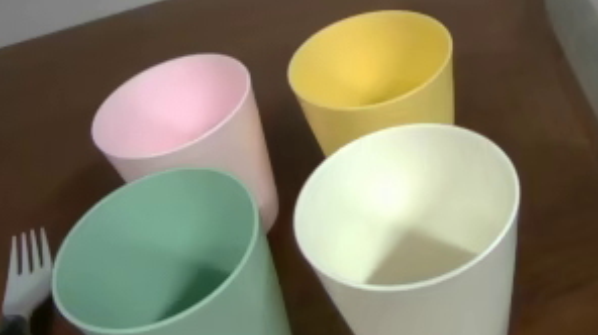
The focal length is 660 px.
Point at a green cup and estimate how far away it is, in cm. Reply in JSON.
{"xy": [168, 293], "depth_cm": 29.0}
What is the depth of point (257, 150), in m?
0.32
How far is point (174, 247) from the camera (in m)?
0.28
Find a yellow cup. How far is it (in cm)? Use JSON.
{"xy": [370, 67], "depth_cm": 33.6}
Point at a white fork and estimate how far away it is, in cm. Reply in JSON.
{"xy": [29, 253], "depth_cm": 37.1}
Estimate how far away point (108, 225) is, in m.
0.26
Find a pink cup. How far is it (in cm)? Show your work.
Pixel: (178, 122)
Opposite edges: (109, 94), (265, 149)
Apparent size = √((265 − 109)² + (149 − 94)²) = 165 px
Real size ≈ 8.1 cm
Distance = focal length × real size ÷ apparent size = 660 × 8.1 ÷ 165 = 32.4 cm
